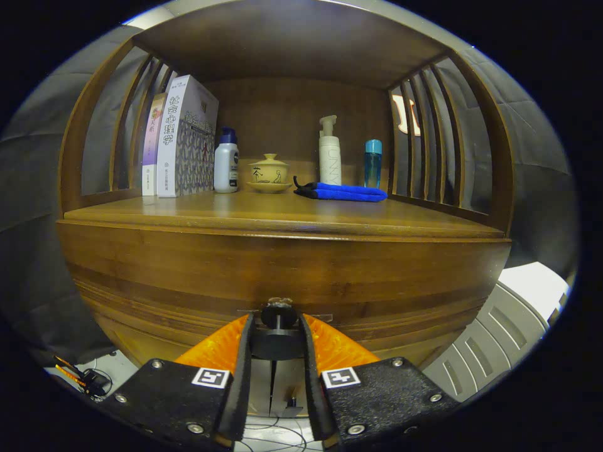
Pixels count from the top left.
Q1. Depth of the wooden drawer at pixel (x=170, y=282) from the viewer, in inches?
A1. Around 5.2 in.

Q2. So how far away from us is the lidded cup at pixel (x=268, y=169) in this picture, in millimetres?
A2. Around 338 mm.

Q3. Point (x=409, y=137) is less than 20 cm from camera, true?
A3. No.

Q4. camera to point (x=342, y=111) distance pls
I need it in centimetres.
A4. Around 43.2 cm.

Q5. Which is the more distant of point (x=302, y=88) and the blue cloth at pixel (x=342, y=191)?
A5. Point (x=302, y=88).

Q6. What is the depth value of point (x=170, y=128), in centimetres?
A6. Around 22.6 cm.

